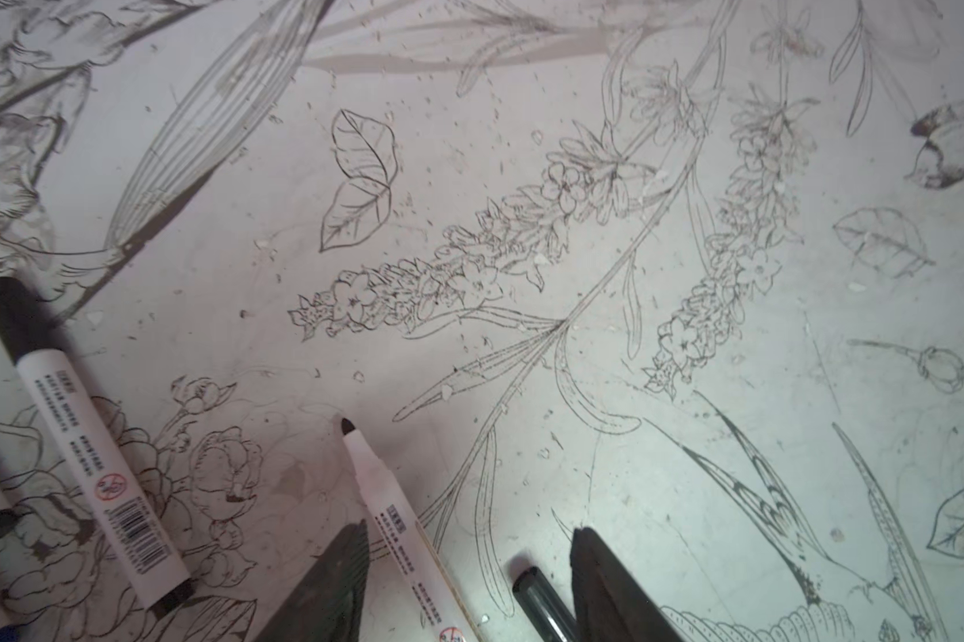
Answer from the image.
If something were placed exactly halfway between the red crossed circle seen at column 110, row 487 and the bare pen seen at column 410, row 547, would it appear to the right of the red crossed circle seen at column 110, row 487?
Yes
Which direction, left or right, should a viewer glance to move from the loose black cap seen at column 548, row 614 over to the red crossed circle seen at column 110, row 487 in this picture?
Left
Which side of the barcode seen at column 137, row 531 is the midpoint between the barcode seen at column 137, row 531 and the loose black cap seen at column 548, row 614, right or left?
Right
Reading the photo row by row from the top, which of the red crossed circle seen at column 110, row 487 or the loose black cap seen at column 548, row 614 would you reach first?
The red crossed circle
